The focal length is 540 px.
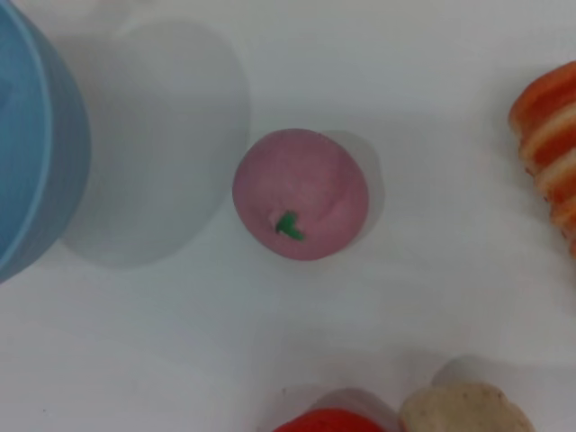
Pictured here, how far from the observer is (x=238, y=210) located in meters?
0.267

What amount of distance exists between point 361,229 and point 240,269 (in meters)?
0.072

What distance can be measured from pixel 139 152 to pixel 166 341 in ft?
0.380

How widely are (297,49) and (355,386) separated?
18.6 centimetres

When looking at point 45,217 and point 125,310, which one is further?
point 125,310

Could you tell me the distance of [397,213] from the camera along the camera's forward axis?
270 mm

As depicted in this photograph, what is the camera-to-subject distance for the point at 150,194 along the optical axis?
324 mm

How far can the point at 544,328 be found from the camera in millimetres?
236

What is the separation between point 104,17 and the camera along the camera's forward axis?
0.370 meters

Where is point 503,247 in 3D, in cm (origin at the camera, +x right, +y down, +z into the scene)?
(9.5, 1.4, 24.9)

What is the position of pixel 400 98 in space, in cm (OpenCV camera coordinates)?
(5.5, -6.1, 28.3)

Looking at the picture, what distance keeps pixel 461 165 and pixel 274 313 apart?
0.389ft

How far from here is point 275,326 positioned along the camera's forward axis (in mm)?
279

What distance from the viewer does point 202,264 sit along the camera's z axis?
30.2 centimetres

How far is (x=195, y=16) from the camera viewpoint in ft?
1.124

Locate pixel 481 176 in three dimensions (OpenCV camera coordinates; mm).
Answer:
(89, -19, 260)

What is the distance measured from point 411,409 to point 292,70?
0.189 meters

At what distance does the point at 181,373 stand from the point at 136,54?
20.2 centimetres

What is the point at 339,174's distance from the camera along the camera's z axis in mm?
244

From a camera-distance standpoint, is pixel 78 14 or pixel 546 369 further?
pixel 78 14
